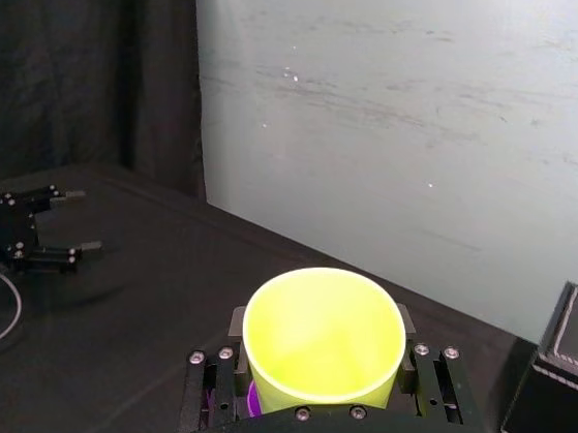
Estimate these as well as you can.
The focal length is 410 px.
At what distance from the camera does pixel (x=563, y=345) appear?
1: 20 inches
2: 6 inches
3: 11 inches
3: 11 inches
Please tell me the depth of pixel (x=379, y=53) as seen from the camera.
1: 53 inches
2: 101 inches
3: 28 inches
3: 28 inches
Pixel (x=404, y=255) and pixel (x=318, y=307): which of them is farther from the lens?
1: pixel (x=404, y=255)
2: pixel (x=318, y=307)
1: pixel (x=404, y=255)
